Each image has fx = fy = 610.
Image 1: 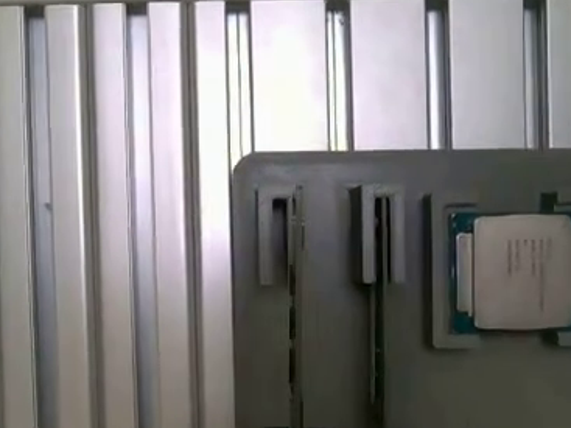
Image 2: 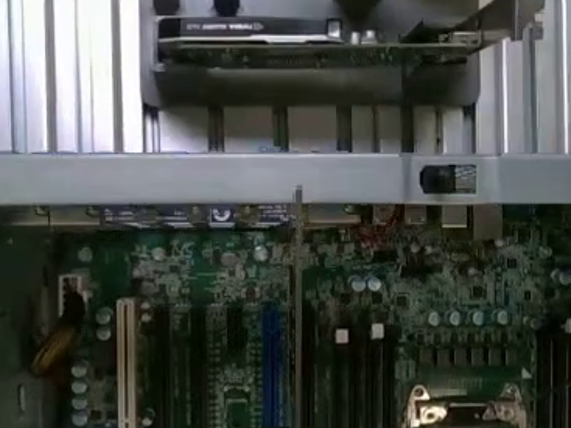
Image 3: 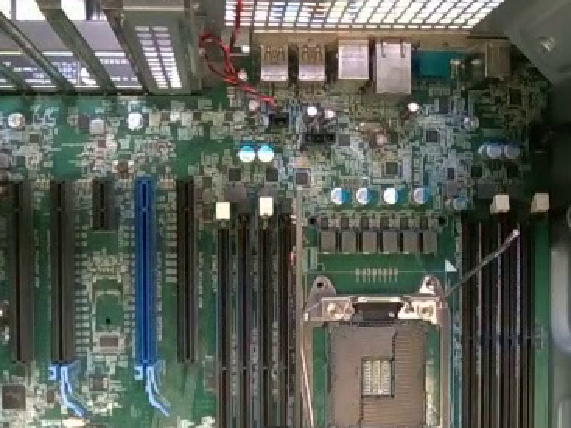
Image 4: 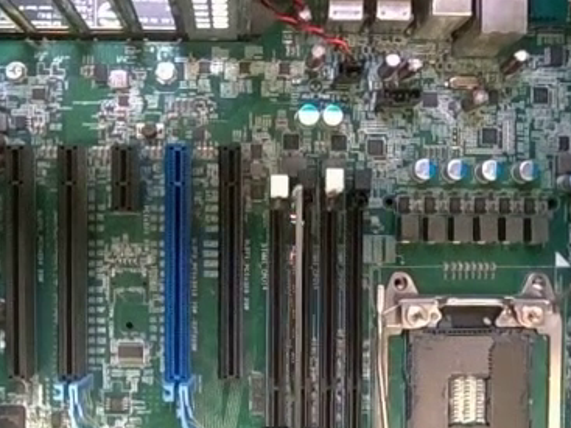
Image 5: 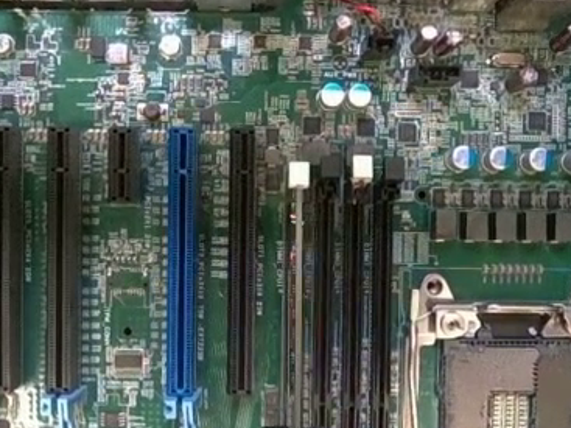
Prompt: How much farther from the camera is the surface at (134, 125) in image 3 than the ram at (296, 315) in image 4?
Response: 69 mm

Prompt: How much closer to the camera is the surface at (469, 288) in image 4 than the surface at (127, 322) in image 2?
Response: 82 mm

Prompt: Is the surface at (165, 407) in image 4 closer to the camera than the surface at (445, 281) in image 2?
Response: yes

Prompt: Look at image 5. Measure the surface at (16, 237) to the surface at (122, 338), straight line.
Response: roughly 50 mm

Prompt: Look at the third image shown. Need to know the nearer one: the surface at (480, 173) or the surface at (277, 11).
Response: the surface at (277, 11)

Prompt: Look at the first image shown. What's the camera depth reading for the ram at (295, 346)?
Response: roughly 235 mm

